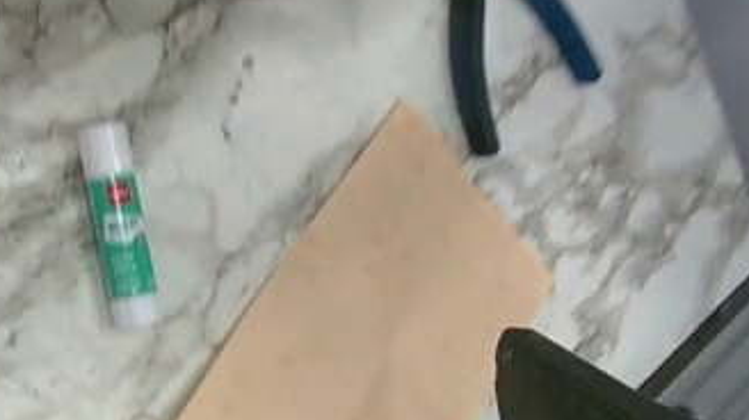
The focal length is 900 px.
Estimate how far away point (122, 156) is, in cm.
35.3
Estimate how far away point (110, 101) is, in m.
0.372
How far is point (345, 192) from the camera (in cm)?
43.7
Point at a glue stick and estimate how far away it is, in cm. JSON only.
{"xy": [115, 202], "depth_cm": 34.8}
